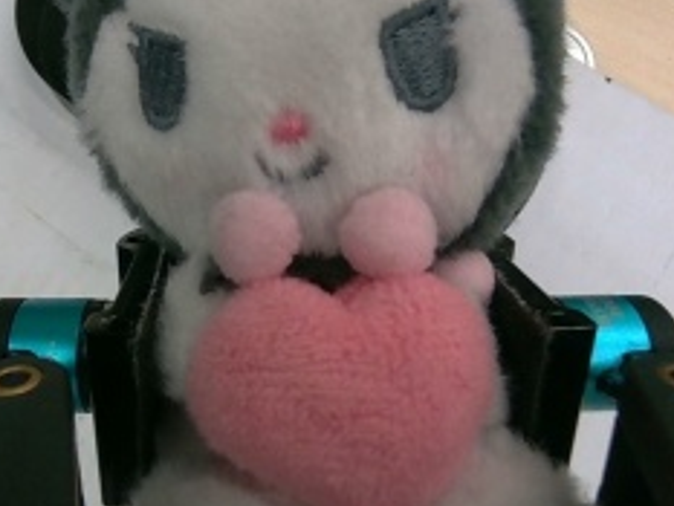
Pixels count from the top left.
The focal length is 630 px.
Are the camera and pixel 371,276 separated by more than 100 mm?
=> no
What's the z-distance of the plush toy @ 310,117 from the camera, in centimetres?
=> 6.8 cm
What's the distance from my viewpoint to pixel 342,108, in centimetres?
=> 6.8 cm
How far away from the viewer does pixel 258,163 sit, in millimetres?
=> 70 mm
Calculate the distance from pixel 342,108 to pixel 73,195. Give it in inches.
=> 11.3 in
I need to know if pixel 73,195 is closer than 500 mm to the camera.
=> yes
